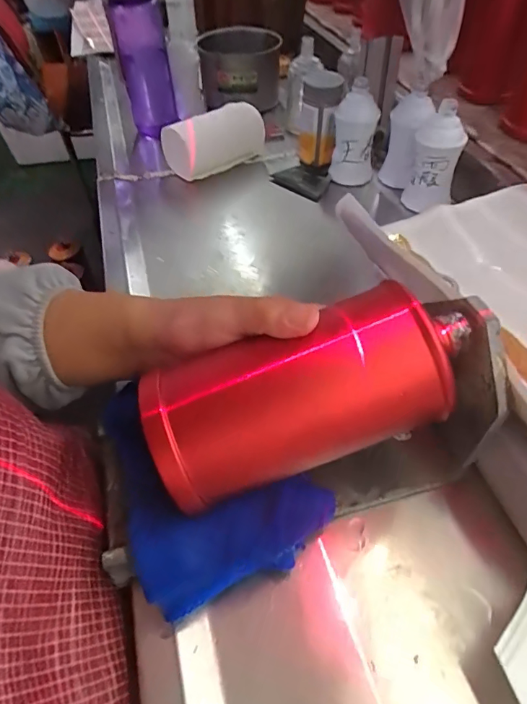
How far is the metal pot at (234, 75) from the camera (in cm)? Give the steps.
Endpoints: (261, 28), (262, 114)
Actual size ≈ 14.4 cm
Size in the image = √((262 − 261)² + (114 − 28)²) = 86 px
Focal length ≈ 450 px
Depth = focal length × actual size ÷ size in the image = 450 × 14.4 ÷ 86 = 75.3 cm
